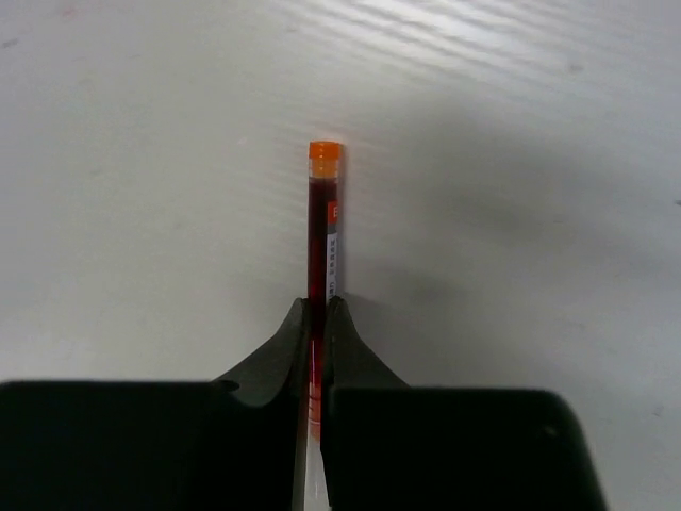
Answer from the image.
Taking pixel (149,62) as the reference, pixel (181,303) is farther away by 3 centimeters.
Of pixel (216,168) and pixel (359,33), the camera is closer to pixel (359,33).
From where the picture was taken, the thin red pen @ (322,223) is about 14 centimeters away.
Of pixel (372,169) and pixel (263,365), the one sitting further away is pixel (372,169).
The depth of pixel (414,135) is 13 centimeters.
